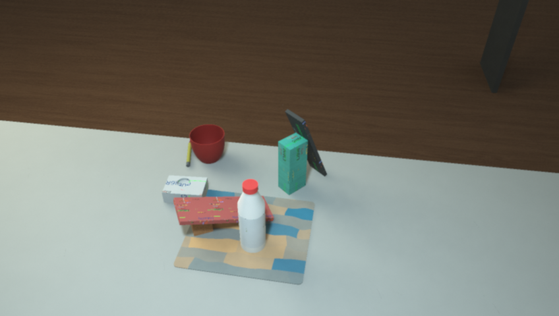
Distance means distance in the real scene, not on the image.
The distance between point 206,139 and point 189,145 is 5.1 centimetres.
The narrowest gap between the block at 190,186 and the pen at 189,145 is 6.9 centimetres.
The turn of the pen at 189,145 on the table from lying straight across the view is 85 degrees.
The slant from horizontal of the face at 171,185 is 0 degrees.
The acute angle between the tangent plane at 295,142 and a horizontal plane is 1 degree.
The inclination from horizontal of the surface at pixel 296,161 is 90 degrees.
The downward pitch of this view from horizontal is 39 degrees.
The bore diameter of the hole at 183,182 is 3.0 centimetres.
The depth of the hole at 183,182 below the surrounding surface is 0.6 centimetres.
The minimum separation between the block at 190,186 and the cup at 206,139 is 7.4 centimetres.
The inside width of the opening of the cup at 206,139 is 8.5 centimetres.
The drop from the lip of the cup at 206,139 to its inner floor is 6.9 centimetres.
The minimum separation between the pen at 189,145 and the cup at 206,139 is 1.5 centimetres.
